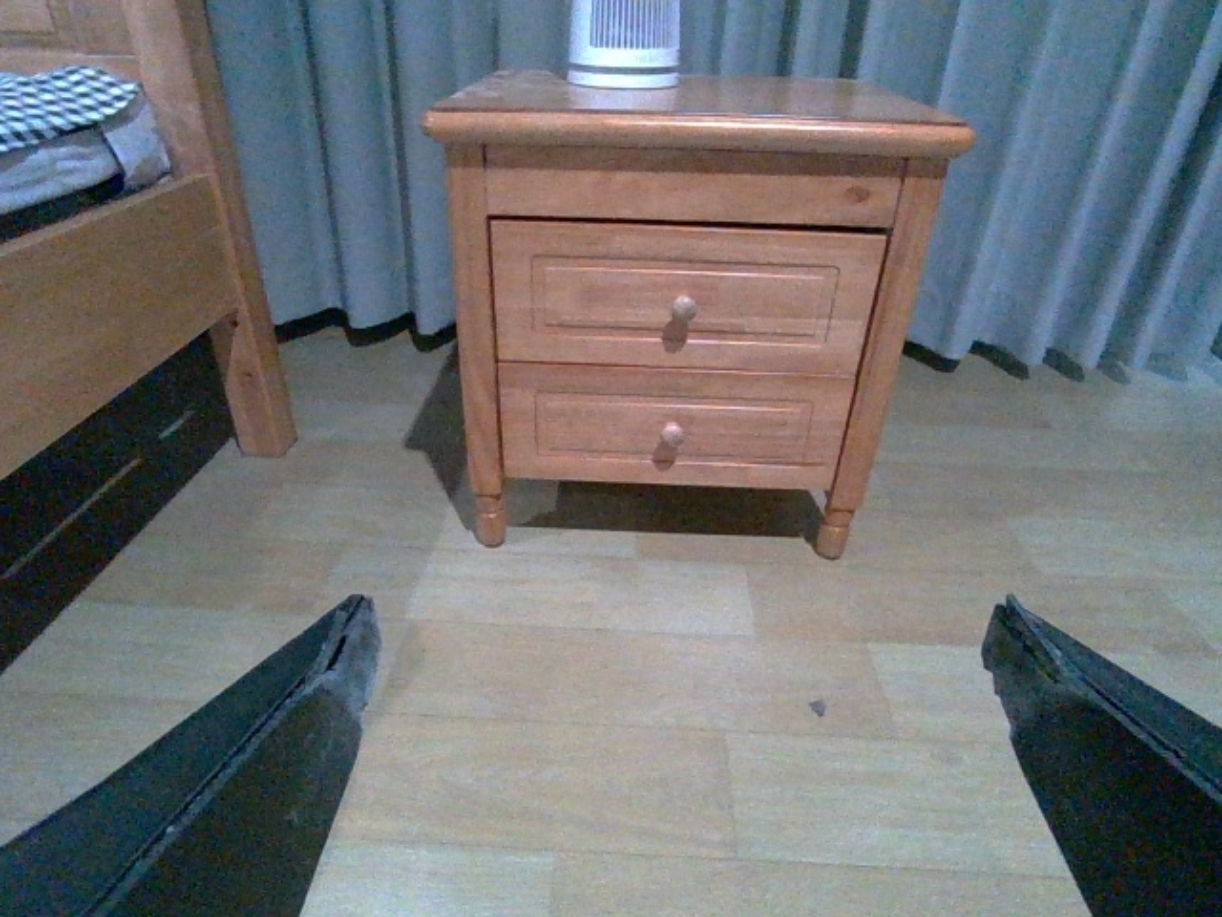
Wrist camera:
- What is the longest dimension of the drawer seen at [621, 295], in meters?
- 0.363 m
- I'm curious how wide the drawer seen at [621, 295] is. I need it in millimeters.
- 136 mm
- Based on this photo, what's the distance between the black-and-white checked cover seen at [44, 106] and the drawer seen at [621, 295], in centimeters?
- 55.0 cm
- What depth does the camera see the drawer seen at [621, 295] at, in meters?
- 0.730 m
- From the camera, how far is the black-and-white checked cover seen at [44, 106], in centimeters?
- 68.5 cm
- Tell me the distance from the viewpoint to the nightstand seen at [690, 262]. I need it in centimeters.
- 71.3 cm
